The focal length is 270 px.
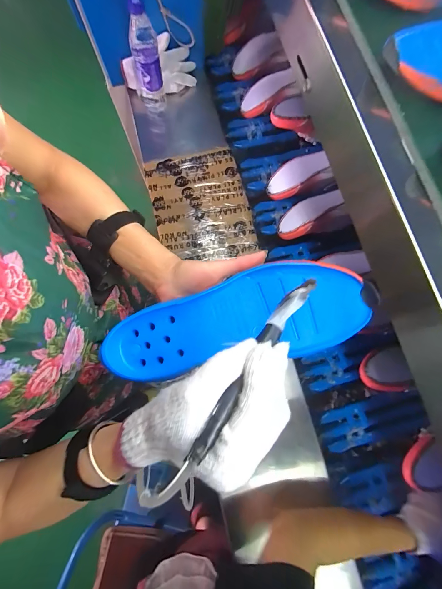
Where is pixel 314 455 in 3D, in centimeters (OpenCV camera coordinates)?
(20.6, 35.5, 58.3)

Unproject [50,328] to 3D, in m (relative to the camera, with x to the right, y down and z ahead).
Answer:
(-0.135, 0.027, 0.209)

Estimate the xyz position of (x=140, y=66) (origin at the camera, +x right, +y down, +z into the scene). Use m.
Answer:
(-0.193, -0.547, 0.645)

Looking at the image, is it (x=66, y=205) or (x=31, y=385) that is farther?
(x=66, y=205)

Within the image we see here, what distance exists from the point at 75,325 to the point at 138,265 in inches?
4.29

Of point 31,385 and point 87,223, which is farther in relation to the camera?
point 87,223

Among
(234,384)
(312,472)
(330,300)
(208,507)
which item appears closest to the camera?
(234,384)

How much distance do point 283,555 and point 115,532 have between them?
1.832ft

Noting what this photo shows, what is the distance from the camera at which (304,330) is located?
0.276m

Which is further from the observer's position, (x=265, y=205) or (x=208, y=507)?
(x=208, y=507)

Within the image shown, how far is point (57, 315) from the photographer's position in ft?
0.716

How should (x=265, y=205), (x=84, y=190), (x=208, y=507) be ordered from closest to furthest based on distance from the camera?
(x=84, y=190) < (x=265, y=205) < (x=208, y=507)

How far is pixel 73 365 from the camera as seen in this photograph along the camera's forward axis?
0.261 m

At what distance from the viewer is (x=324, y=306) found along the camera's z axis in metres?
0.274

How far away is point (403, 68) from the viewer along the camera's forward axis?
28.7 centimetres

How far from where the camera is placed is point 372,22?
0.367 m

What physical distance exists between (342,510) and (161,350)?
51.7cm

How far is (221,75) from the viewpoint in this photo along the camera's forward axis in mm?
842

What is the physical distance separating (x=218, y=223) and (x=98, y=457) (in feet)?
1.818

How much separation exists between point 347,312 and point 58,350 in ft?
0.881

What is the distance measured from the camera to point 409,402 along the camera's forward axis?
61.7 centimetres

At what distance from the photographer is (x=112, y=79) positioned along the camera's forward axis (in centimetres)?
77.0

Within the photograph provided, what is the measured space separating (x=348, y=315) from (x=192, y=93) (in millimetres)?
822
